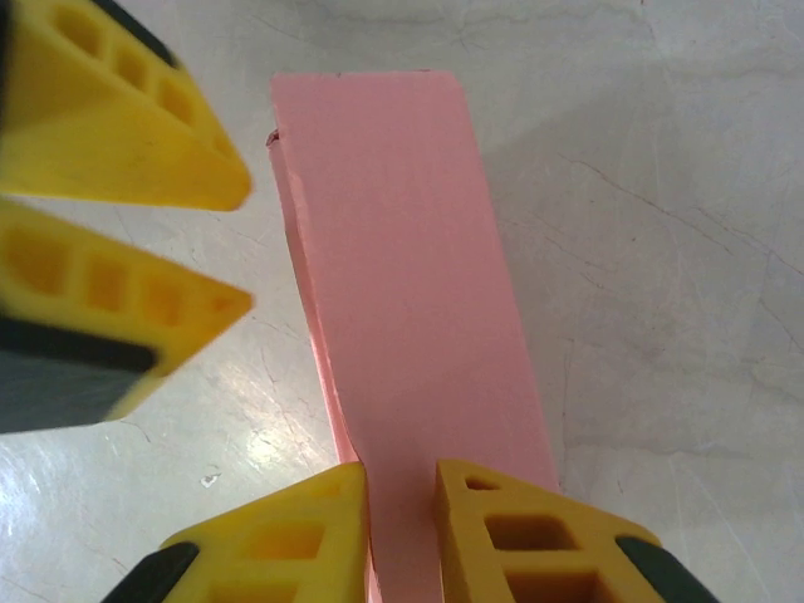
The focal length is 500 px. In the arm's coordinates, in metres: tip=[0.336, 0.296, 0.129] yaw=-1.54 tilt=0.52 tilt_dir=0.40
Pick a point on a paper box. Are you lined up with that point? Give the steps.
Paper box: pixel (402, 251)
Going straight down, the gripper lands at: (404, 489)
Offset right in the image ≈ 0.000 m
Offset up in the image ≈ 0.045 m
Image right, in the arm's axes = (cos(yaw), sin(yaw)) = (cos(-1.54), sin(-1.54)) = (0.031, -1.000)
Image up, in the arm's axes = (-sin(yaw), cos(yaw)) = (1.000, 0.031)
Move = offset right · image right + offset up · image up = 0.000 · (0.031, -1.000) + 0.045 · (1.000, 0.031) = (0.045, 0.001) m
New position = tip + move = (0.336, 0.296) + (0.045, 0.001) = (0.381, 0.297) m
Distance to move = √(0.045² + 0.001²) = 0.045 m
Lined up (within 0.02 m)? 0.045 ≥ 0.02, so no
